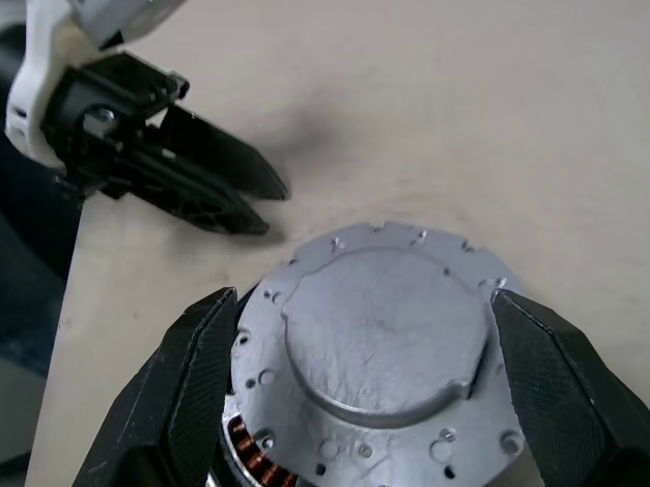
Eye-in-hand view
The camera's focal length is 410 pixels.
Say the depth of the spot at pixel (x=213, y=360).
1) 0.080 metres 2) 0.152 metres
1

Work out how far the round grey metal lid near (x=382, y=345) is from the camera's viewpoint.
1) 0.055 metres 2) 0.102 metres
2

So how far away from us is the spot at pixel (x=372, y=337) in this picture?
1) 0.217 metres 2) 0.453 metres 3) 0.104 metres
3

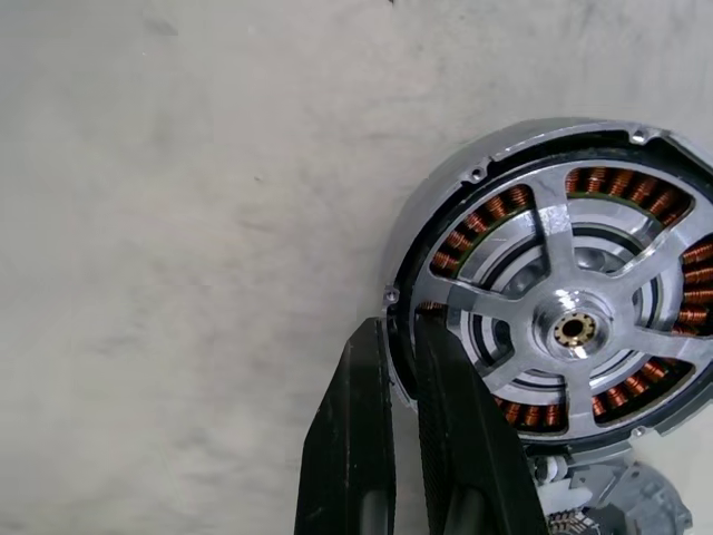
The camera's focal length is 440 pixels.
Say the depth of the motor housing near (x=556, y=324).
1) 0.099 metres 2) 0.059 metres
1

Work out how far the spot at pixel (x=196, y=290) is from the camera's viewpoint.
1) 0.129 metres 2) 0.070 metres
1

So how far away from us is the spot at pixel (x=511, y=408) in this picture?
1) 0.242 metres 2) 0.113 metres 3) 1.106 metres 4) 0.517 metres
2

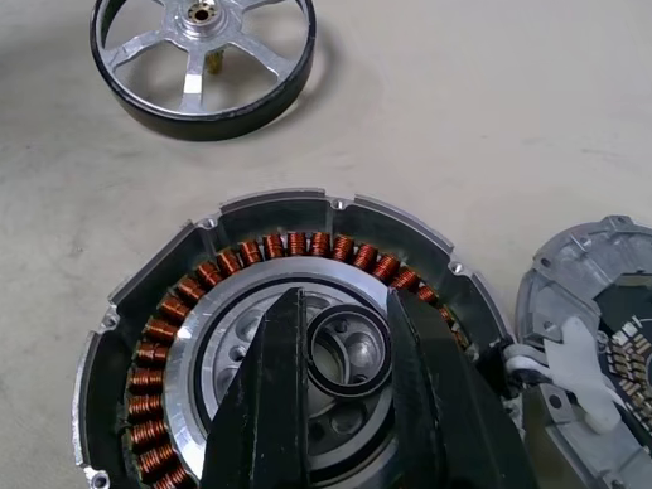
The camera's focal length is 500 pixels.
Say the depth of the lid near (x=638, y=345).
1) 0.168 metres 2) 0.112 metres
2

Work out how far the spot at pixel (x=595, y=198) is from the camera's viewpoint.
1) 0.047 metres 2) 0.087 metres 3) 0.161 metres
3

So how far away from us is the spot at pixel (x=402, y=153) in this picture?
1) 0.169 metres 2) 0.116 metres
1

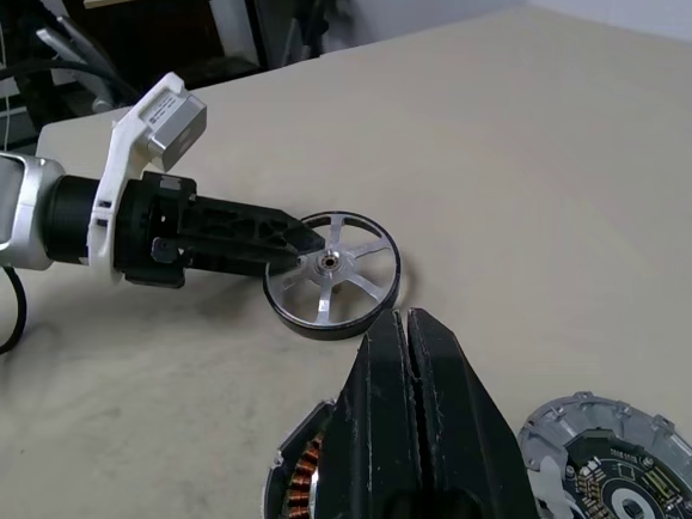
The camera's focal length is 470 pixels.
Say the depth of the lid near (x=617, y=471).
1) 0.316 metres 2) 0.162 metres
2

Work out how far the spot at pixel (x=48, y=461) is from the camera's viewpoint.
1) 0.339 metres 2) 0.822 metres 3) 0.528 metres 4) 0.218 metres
4

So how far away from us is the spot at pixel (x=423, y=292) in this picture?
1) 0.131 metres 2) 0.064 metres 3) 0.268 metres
3

